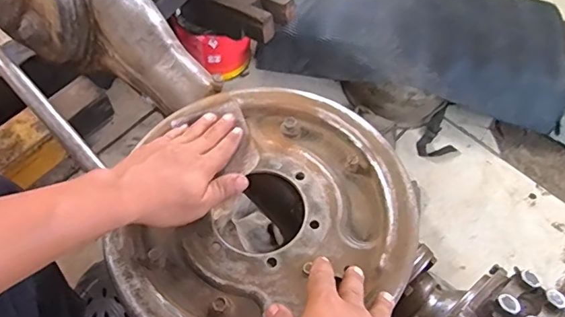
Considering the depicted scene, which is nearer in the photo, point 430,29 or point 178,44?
point 178,44

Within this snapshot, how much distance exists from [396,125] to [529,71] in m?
0.26

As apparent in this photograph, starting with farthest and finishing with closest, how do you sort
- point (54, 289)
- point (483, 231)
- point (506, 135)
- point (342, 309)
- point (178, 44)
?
point (506, 135), point (483, 231), point (178, 44), point (54, 289), point (342, 309)

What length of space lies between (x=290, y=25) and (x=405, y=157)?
1.105 feet

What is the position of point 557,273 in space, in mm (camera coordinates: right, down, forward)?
(486, 204, 831)

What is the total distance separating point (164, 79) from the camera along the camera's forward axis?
580mm

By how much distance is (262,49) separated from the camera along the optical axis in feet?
3.02

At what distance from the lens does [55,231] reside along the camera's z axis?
1.128ft

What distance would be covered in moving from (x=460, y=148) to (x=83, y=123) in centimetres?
70.8

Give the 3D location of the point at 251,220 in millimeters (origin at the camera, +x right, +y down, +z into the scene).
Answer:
(-54, 108, 802)

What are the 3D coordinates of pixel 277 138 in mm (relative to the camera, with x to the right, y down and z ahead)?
(-5, -21, 516)

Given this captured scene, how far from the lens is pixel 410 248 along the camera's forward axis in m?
0.43

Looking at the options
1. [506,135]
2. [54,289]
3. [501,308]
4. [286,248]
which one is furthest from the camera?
[506,135]

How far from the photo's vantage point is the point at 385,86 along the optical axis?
0.89m

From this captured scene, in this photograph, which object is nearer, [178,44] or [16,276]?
[16,276]

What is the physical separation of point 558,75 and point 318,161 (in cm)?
65.0

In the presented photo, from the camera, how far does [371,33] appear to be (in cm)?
89.7

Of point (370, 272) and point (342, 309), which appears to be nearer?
point (342, 309)

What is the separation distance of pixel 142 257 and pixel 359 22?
2.126 ft

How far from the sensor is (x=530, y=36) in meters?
0.94

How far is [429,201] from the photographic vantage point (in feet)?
2.91

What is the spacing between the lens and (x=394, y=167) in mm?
475

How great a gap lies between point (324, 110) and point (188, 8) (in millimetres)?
456
